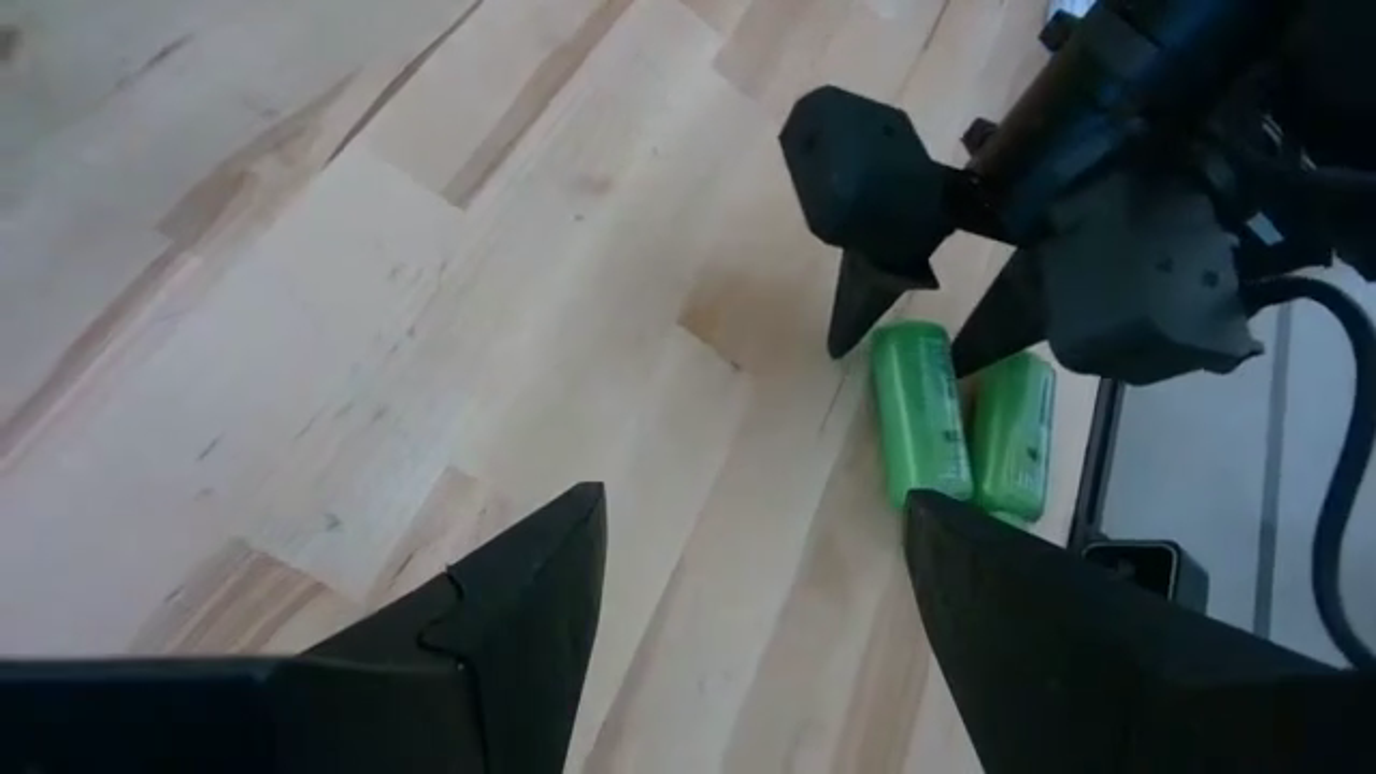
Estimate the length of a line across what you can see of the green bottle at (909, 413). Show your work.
Physical size ≈ 3.4 cm
Endpoints: (881, 418), (960, 407)
Size in pixels = √((960 − 881)² + (418 − 407)²) = 80 px
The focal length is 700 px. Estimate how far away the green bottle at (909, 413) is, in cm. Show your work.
Distance = focal length × physical size / size in pixels = 700 × 3.4 / 80 = 29.8 cm
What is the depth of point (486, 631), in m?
0.06
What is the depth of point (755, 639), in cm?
25.9
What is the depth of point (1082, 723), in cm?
6.6
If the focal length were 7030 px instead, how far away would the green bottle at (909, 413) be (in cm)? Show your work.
Distance = focal length × physical size / size in pixels = 7030 × 3.4 / 80 = 298.8 cm
